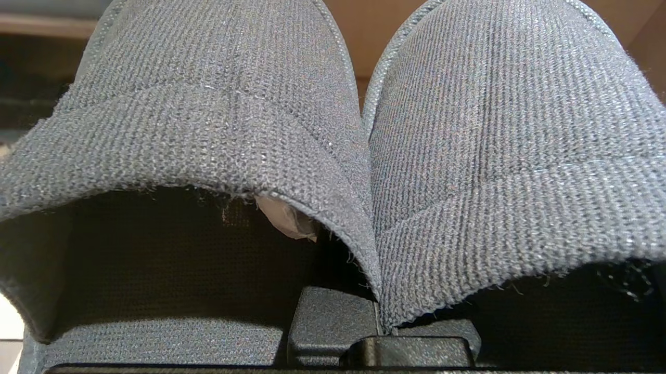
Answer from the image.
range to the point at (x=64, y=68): 97.8 centimeters
